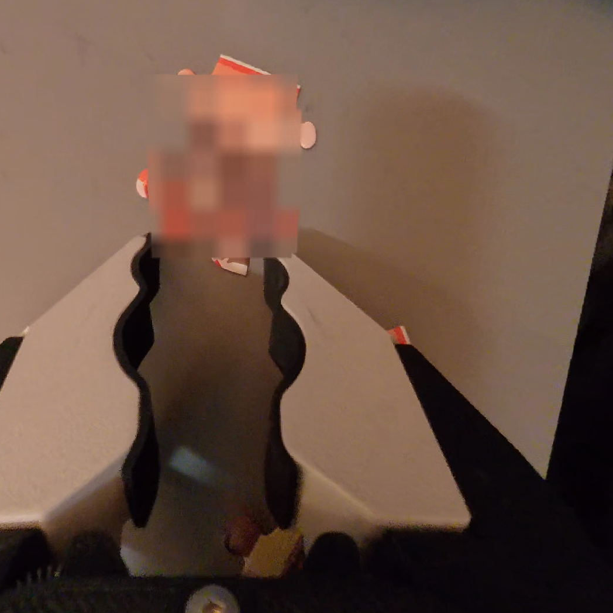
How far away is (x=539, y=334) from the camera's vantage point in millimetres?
194

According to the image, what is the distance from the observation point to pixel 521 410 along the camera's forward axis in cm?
18.4

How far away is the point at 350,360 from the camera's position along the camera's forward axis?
0.093 m

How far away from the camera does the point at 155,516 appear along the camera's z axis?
13.1cm

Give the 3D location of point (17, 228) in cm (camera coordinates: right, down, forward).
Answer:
(-9.0, -2.4, 13.1)

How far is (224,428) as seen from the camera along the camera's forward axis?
14.3cm

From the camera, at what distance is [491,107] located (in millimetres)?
210

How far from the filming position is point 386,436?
79 mm

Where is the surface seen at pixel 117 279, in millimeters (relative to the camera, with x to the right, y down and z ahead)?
(-46, -7, 106)

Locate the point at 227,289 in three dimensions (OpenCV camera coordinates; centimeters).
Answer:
(-2.8, -0.6, 15.2)

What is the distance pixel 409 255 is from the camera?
0.181 meters

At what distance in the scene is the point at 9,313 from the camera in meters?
0.125
